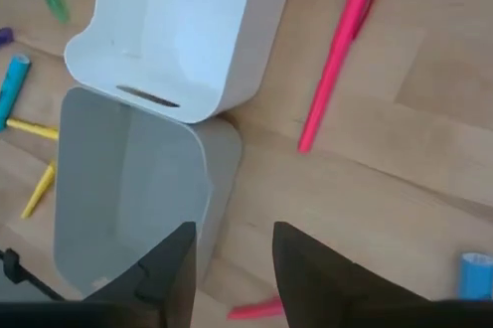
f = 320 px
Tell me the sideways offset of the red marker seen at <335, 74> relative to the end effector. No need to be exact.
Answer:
8 centimeters to the right
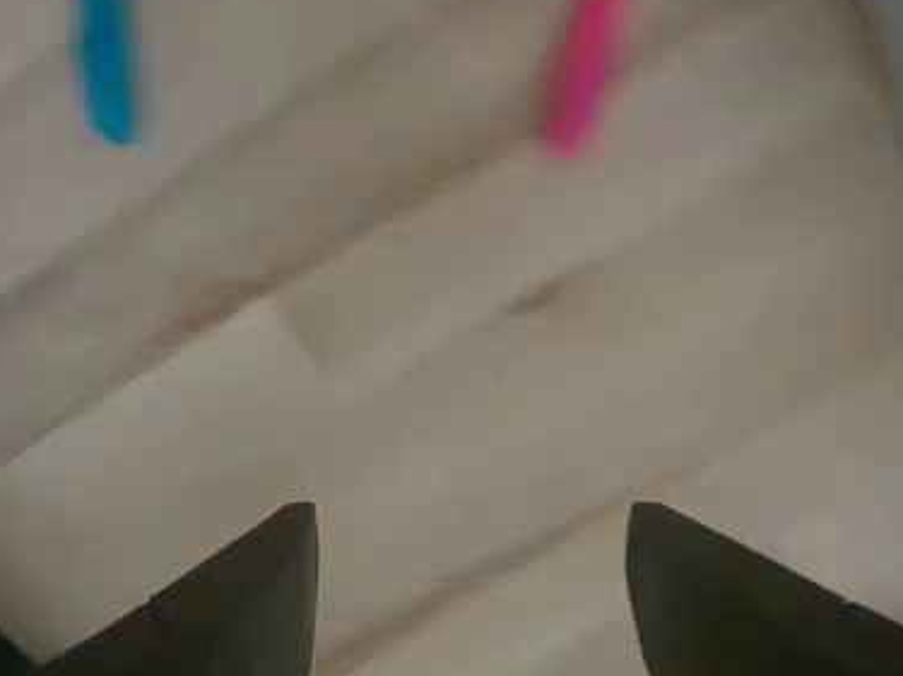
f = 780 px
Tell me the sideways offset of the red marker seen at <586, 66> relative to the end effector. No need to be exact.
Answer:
4 centimeters to the right
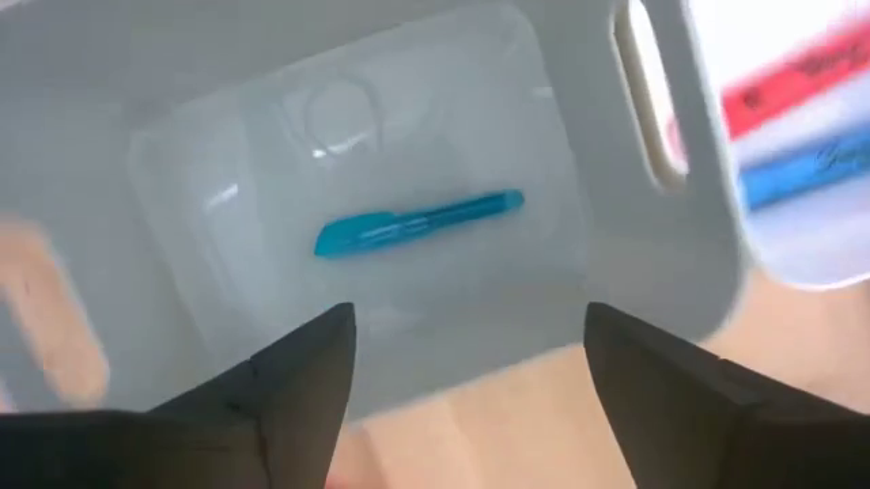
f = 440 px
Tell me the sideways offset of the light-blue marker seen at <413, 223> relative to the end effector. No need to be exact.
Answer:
2 centimeters to the left
